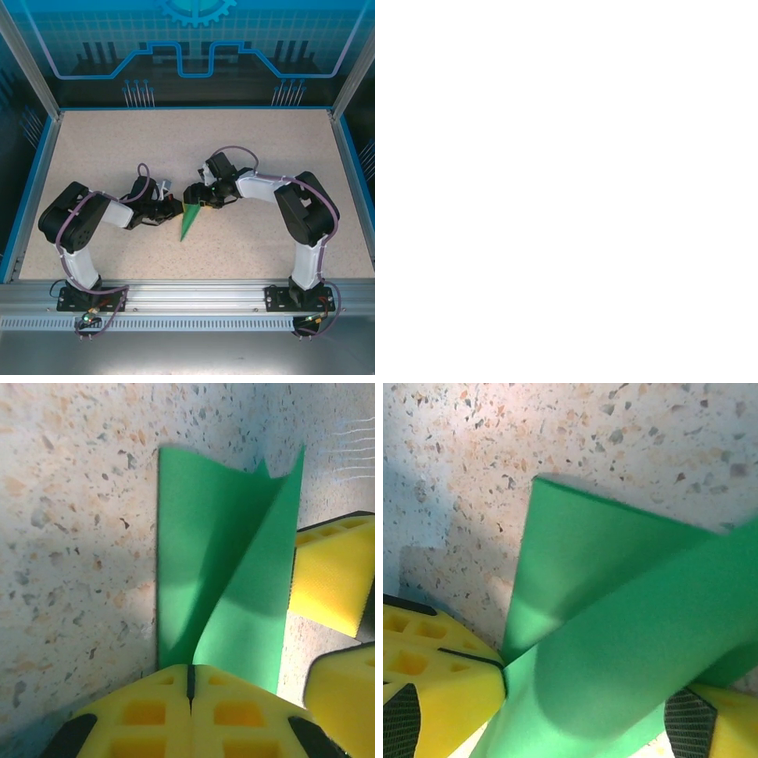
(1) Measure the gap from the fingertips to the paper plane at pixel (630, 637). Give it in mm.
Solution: 30
